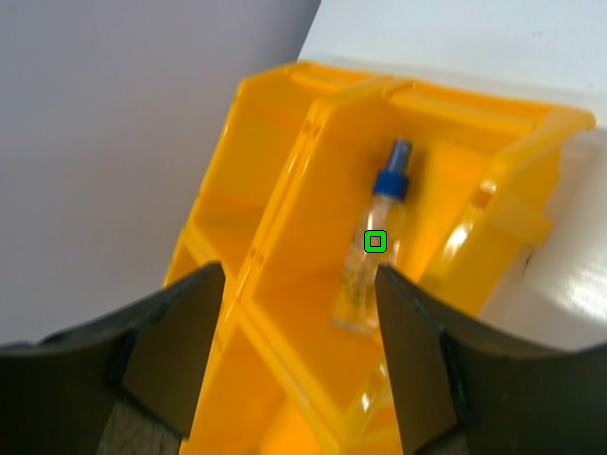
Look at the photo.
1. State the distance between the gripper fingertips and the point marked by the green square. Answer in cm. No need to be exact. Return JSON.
{"answer_cm": 10}
